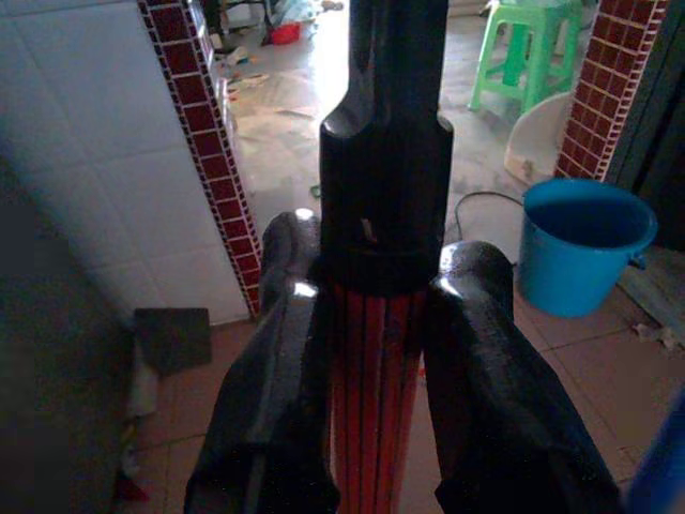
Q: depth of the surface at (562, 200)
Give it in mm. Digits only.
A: 1002
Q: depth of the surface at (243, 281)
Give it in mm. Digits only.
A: 971
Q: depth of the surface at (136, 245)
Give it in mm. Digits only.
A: 875
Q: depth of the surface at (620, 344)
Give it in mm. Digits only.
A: 923
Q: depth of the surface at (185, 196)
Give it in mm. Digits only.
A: 827
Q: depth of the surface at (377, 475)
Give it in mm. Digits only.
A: 115
